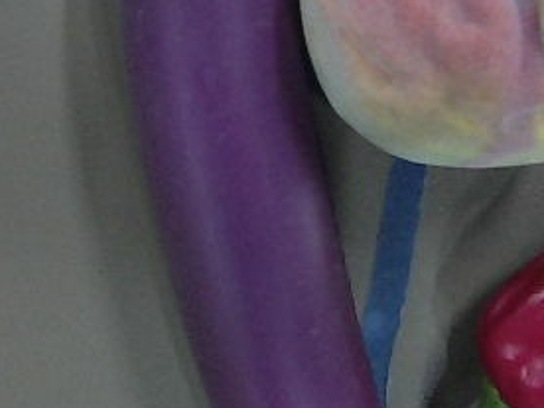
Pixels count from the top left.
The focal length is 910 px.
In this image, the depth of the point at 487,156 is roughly 7.2 inches.
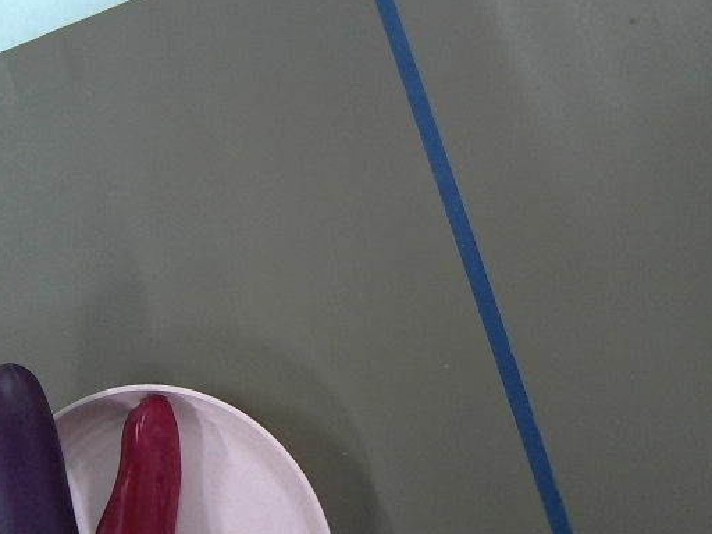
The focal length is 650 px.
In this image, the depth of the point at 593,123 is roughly 13.5 inches.
